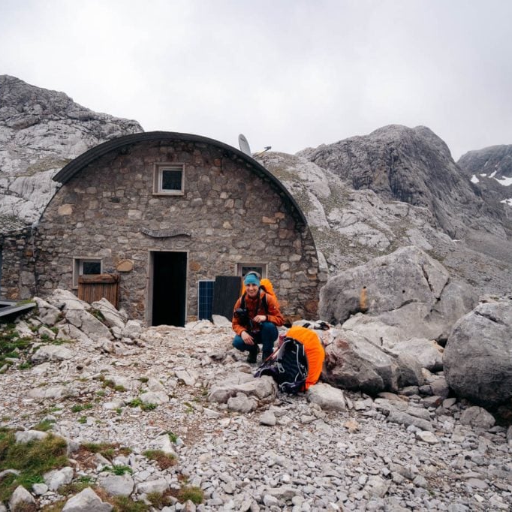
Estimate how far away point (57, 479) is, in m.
3.074
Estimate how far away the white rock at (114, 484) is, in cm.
305.7
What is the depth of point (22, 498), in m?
2.811
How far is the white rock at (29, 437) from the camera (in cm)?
363.5
